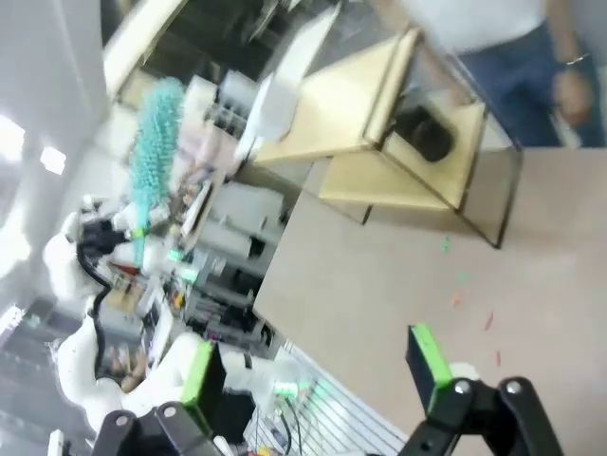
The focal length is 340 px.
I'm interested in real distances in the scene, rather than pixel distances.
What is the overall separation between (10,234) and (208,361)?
419.8cm

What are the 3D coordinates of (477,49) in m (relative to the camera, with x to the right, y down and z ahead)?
(0.376, -0.401, 0.597)

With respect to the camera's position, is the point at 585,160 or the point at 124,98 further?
the point at 124,98

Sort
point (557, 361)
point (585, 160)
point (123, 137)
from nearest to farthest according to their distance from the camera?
point (557, 361), point (585, 160), point (123, 137)

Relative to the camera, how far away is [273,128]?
0.606m

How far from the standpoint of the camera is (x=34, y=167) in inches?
113.65

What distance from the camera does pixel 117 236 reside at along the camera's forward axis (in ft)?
2.345

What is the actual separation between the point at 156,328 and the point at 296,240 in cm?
192.9

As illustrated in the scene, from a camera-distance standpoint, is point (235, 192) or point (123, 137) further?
point (123, 137)

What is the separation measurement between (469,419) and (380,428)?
0.790m

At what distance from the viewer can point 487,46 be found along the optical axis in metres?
0.574

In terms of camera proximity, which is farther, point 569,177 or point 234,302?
point 234,302

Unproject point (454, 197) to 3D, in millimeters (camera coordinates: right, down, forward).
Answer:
(227, -57, 478)

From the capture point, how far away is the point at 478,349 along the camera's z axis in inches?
19.98

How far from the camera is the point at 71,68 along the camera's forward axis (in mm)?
2632

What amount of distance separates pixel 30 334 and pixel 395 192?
16.755 ft

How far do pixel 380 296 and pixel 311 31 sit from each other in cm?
208.6

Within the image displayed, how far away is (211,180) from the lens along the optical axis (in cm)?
234.6

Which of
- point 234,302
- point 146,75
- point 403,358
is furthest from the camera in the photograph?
point 146,75

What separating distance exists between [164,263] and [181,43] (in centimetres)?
396.9

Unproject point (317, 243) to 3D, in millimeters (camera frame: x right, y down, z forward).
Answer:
(40, 26, 1036)

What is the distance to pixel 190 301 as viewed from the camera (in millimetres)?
2229

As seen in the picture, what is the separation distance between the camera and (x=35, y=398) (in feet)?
8.452
